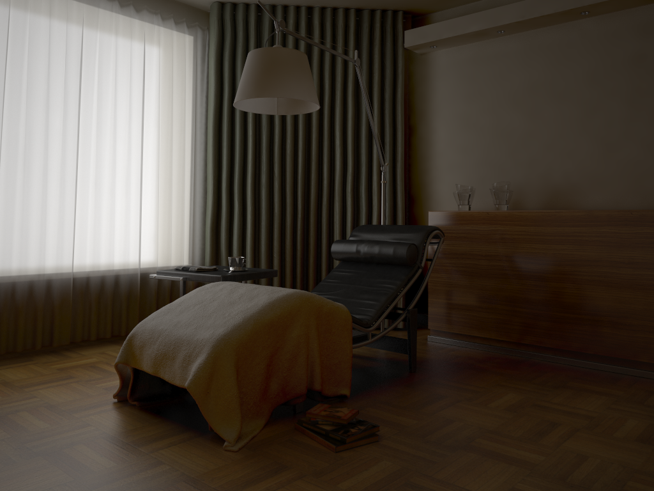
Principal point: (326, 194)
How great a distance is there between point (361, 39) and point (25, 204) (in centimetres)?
264

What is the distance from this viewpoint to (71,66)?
3.58 m

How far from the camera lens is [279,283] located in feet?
13.9

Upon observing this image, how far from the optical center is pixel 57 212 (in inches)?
137

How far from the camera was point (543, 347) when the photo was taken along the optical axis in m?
3.39

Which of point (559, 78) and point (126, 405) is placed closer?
point (126, 405)

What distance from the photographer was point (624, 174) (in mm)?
3516

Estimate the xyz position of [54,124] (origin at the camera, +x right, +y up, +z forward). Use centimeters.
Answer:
(-169, 43, 350)

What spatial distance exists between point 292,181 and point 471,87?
59.8 inches

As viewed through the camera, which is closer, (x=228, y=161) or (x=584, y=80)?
(x=584, y=80)

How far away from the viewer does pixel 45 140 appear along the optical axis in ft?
11.2

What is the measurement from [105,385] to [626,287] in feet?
9.12

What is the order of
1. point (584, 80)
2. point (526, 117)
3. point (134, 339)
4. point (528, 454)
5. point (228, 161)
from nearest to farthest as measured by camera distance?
point (528, 454), point (134, 339), point (584, 80), point (526, 117), point (228, 161)

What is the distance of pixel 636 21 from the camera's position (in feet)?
11.5

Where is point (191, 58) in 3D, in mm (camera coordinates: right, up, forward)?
(-1026, 1034, 4286)

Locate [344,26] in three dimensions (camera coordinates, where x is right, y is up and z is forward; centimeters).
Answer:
(14, 131, 439)

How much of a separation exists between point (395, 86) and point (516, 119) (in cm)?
96

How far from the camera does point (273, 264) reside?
13.9 feet

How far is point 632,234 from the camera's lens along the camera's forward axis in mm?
3075

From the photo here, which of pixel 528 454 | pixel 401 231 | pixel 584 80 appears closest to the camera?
pixel 528 454

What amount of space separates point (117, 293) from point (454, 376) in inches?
88.8

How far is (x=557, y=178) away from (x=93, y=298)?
3.15 meters
